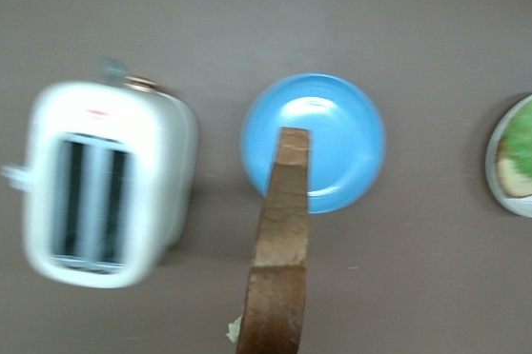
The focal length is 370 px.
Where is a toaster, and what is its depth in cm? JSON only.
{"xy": [103, 181], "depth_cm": 38.9}
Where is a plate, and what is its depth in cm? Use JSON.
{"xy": [323, 105], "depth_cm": 52.9}
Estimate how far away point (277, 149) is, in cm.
17.4
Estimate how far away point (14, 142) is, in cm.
51.8
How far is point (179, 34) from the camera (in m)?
0.499
